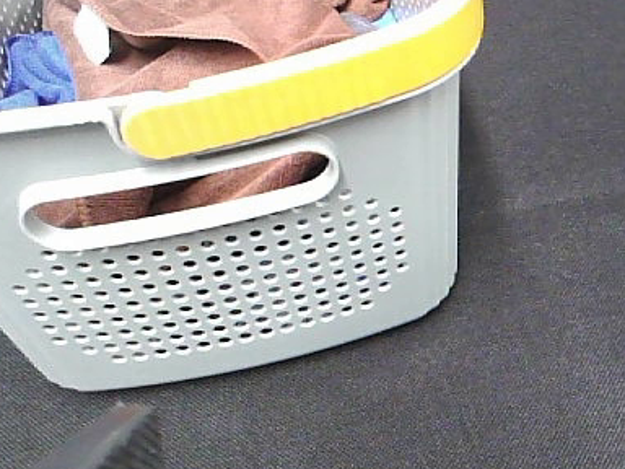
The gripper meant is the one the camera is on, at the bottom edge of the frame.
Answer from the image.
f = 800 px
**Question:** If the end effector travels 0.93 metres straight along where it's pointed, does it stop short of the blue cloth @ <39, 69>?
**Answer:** No.

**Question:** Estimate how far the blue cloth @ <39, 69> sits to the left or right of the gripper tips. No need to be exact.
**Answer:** Left 0.22 metres.

